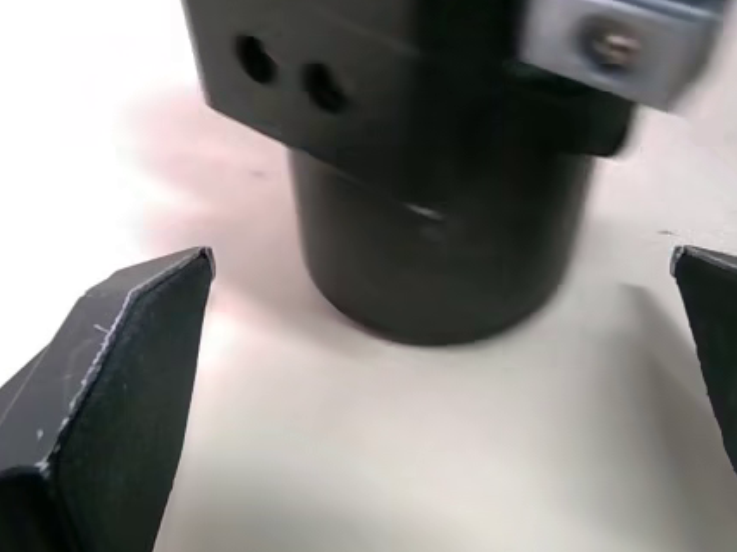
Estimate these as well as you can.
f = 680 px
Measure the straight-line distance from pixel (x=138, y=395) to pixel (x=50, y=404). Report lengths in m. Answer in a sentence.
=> As the crow flies, pixel (x=138, y=395) to pixel (x=50, y=404) is 0.011 m.
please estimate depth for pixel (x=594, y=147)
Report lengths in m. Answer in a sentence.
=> The depth of pixel (x=594, y=147) is 0.080 m.
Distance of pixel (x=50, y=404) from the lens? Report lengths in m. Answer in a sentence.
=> The camera depth at pixel (x=50, y=404) is 0.063 m.
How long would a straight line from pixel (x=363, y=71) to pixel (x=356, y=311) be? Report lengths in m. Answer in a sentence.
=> As the crow flies, pixel (x=363, y=71) to pixel (x=356, y=311) is 0.052 m.
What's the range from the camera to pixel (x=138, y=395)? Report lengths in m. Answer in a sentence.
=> From where the picture was taken, pixel (x=138, y=395) is about 0.073 m away.
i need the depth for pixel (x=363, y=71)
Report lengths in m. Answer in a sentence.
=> Pixel (x=363, y=71) sits 0.064 m from the camera.
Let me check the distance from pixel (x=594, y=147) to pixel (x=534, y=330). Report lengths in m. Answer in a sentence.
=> A string stretched from pixel (x=594, y=147) to pixel (x=534, y=330) would measure 0.037 m.
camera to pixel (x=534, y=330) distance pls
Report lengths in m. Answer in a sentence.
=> The depth of pixel (x=534, y=330) is 0.108 m.
